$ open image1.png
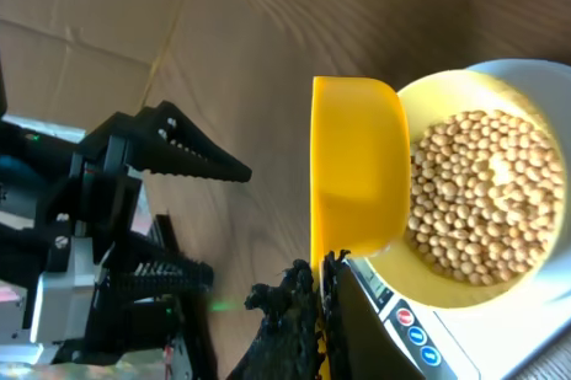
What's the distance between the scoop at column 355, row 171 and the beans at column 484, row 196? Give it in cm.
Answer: 12.2
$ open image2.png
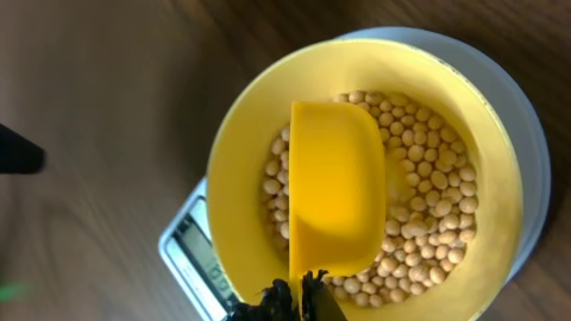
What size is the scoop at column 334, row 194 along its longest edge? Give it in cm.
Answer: 5.7
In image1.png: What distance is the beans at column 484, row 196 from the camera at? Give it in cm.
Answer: 21.1
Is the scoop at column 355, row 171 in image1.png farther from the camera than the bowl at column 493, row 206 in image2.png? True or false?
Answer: False
